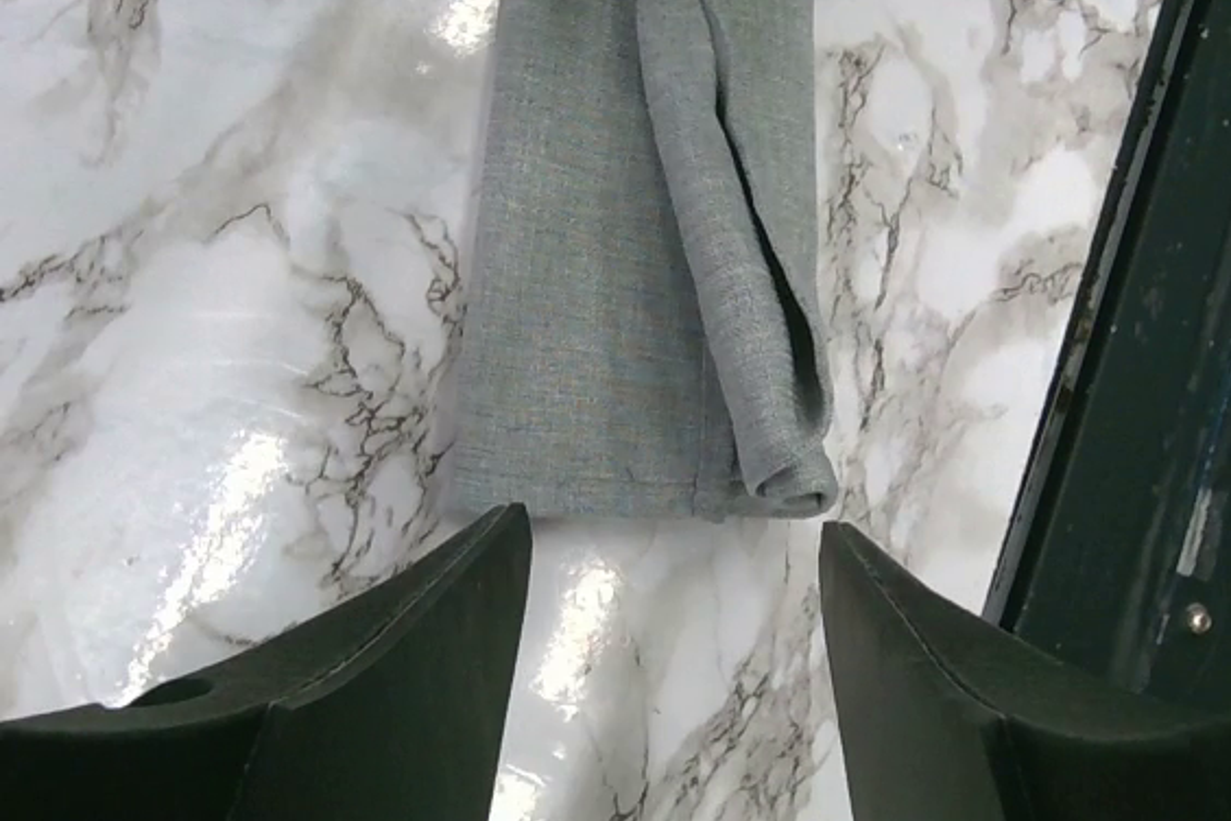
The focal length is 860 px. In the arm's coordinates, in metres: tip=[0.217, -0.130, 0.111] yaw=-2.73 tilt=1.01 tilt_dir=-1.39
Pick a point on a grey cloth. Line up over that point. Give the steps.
Grey cloth: pixel (647, 376)
Spot straight below the gripper: (565, 535)
Error right in the image ≈ 0.021 m
Error up in the image ≈ 0.045 m
Image right, in the arm's axes = (cos(yaw), sin(yaw)) = (cos(-2.73), sin(-2.73)) = (-0.916, -0.400)
Image up, in the arm's axes = (-sin(yaw), cos(yaw)) = (0.400, -0.916)
Move = error right × image right + error up × image up = 0.021 × (-0.916, -0.400) + 0.045 × (0.400, -0.916) = (-0.001, -0.050) m
New position = tip + move = (0.217, -0.130) + (-0.001, -0.050) = (0.216, -0.180) m
Distance to move = √((-0.001)² + (-0.050)²) = 0.050 m
Lined up to begin with (within 0.02 m)? 0.050 ≥ 0.02, so no
